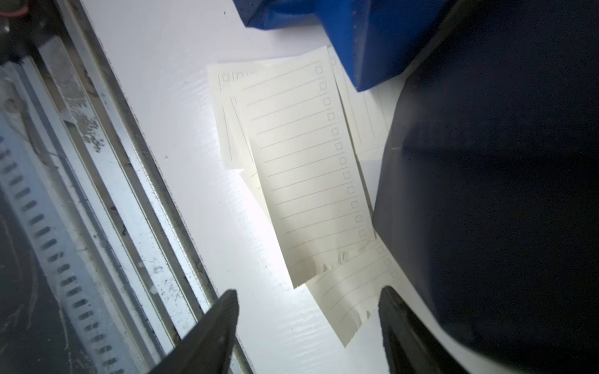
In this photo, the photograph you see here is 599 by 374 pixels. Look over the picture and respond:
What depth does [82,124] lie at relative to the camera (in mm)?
174

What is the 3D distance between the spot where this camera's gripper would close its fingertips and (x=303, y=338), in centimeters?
10.2

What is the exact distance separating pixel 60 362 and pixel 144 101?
0.238 meters

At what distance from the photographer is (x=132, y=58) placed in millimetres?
168

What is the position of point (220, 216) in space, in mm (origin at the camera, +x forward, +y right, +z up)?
(169, -68, -25)

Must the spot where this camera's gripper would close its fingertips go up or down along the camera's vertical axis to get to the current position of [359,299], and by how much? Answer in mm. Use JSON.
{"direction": "down", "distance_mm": 34}

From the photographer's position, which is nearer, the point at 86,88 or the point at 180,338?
the point at 180,338

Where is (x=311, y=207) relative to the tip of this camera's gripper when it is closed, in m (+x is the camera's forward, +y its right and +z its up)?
(0.064, 0.005, 0.033)

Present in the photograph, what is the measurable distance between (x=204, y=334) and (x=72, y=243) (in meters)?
0.200

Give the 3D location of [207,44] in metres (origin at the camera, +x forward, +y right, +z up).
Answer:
(0.160, -0.074, 0.099)

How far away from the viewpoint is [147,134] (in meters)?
0.171

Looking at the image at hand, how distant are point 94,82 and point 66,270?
15.5 centimetres

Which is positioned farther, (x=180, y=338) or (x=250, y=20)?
(x=250, y=20)

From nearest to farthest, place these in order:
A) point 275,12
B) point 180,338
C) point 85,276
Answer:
point 180,338, point 275,12, point 85,276

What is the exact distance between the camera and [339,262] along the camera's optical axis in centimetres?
16.2

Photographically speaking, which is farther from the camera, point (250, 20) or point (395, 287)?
point (395, 287)

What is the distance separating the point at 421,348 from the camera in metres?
0.064

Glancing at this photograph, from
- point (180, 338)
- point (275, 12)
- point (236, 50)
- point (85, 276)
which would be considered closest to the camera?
point (180, 338)

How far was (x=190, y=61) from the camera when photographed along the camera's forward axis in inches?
6.39

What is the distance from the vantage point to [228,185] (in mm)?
166

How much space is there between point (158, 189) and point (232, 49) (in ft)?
0.397

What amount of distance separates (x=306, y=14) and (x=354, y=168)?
0.100m

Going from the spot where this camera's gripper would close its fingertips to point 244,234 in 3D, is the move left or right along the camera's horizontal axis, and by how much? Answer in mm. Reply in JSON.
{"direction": "left", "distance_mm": 49}

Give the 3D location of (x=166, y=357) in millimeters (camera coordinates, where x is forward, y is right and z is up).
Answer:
(61, -41, -48)

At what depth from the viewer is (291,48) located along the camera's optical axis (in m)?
0.153

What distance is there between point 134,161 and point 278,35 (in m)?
0.148

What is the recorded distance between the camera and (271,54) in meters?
0.155
